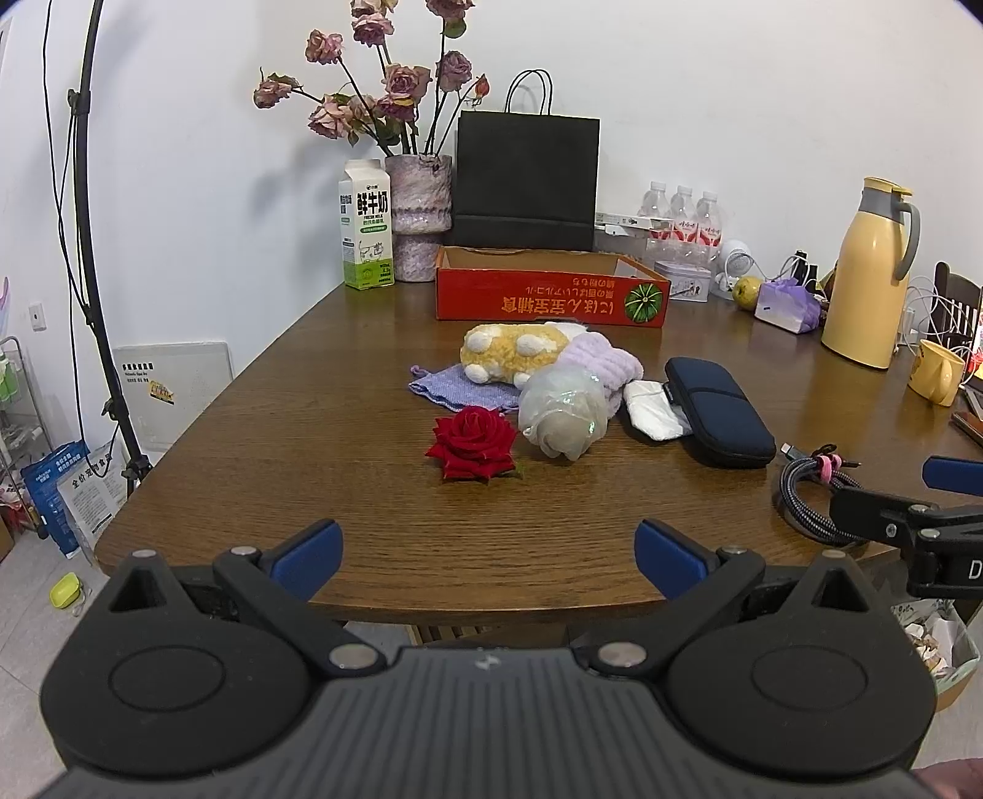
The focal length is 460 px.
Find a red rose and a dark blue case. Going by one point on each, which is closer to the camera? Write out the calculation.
Red rose: pixel (472, 445), depth: about 29.1 cm
Dark blue case: pixel (725, 423), depth: about 32.4 cm
Depths: 29.1 < 32.4
Closer to the camera: red rose
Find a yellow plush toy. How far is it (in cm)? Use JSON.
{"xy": [496, 353], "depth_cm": 40.0}
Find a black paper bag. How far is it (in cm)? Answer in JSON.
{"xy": [527, 170], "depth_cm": 73.8}
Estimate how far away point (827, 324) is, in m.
0.63
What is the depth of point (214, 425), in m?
0.35
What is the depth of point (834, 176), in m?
0.79
